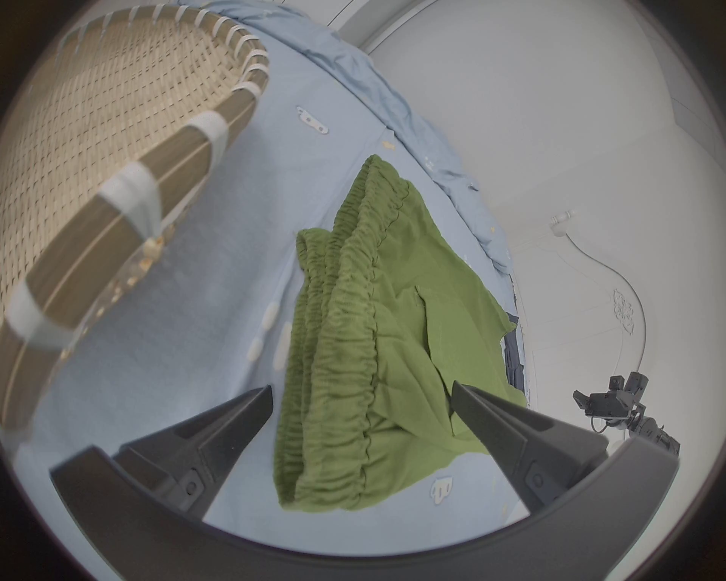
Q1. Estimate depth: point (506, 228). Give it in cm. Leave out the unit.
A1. 123.8

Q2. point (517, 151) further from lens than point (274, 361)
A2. yes

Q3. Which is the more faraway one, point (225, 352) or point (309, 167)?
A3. point (309, 167)

